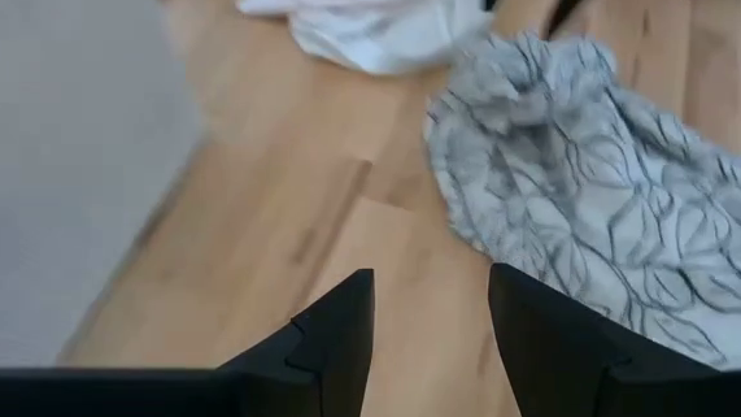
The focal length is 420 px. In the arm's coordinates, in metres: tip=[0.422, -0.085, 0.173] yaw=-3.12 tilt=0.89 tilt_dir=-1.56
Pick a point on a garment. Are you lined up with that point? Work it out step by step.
Garment: pixel (601, 212)
Going straight down, the gripper lands at: (409, 393)
Offset right in the picture ~ 0.115 m
Offset up in the picture ~ 0.094 m
Picture right, in the arm's axes = (cos(yaw), sin(yaw)) = (cos(-3.12), sin(-3.12)) = (-1.000, -0.022)
Picture up, in the arm's axes = (-sin(yaw), cos(yaw)) = (0.022, -1.000)
Move = offset right * picture right + offset up * picture up = 0.115 * (-1.000, -0.022) + 0.094 * (0.022, -1.000) = (-0.113, -0.097) m
New position = tip + move = (0.422, -0.085) + (-0.113, -0.097) = (0.309, -0.182) m
Length of the move = sqrt((-0.113)**2 + (-0.097)**2) = 0.149 m
Lined up (within 0.02 m)? 0.149 >= 0.02, so no
